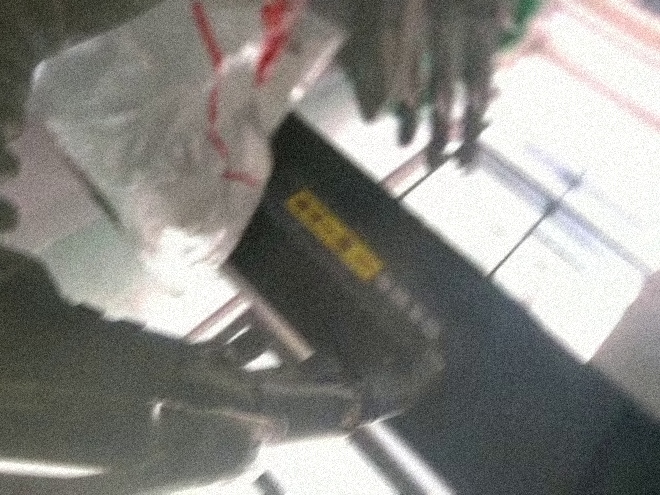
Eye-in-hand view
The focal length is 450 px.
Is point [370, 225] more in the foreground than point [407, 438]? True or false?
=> False
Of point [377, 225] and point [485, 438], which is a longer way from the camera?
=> Point [377, 225]
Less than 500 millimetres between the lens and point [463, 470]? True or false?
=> True
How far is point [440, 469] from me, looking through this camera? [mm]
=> 272 millimetres
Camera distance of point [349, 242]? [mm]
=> 320 millimetres
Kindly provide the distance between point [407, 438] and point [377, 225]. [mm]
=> 147 millimetres
